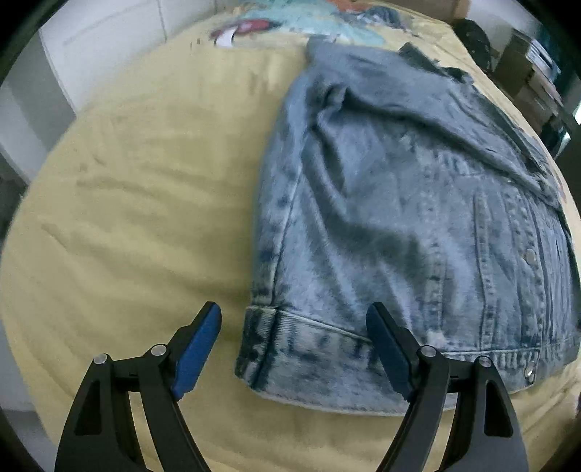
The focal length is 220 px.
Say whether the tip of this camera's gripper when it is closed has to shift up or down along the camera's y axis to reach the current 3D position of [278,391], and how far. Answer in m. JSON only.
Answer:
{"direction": "down", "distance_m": 0.031}

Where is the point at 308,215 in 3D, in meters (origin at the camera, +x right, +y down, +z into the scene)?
(0.011, -0.017, 0.132)

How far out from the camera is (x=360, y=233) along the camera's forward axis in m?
0.13

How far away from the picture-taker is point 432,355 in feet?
0.20

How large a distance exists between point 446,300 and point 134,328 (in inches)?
8.24

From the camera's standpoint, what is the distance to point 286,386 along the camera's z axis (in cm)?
8.5

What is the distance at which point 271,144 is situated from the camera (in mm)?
147

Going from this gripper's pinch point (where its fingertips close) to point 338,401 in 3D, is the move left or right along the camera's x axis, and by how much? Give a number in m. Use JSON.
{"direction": "right", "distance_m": 0.024}

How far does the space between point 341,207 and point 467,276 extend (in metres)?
0.11

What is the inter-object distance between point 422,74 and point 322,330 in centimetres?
37.3

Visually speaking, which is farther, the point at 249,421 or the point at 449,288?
the point at 449,288

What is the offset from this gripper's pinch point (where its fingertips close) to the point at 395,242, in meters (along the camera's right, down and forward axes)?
(0.068, -0.036, 0.001)

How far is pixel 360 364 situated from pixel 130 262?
162mm

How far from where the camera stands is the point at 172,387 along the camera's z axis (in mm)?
54

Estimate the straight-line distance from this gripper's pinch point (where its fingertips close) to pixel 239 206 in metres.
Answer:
0.07

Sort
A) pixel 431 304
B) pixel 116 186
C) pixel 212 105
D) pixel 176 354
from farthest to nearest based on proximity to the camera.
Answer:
pixel 212 105, pixel 116 186, pixel 431 304, pixel 176 354

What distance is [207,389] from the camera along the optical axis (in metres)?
0.10

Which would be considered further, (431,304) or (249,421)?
(431,304)

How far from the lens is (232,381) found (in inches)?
4.19

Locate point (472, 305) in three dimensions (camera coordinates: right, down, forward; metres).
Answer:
(0.131, 0.045, 0.116)

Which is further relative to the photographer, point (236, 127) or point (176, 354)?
point (236, 127)

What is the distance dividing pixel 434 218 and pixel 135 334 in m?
0.23

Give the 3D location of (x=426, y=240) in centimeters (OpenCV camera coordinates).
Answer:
(9.5, -0.3, 13.4)

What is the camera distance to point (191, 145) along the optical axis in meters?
0.17

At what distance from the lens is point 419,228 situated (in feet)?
0.45

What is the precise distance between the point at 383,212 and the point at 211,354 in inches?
5.56

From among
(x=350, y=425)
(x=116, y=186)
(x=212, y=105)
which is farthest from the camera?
(x=212, y=105)
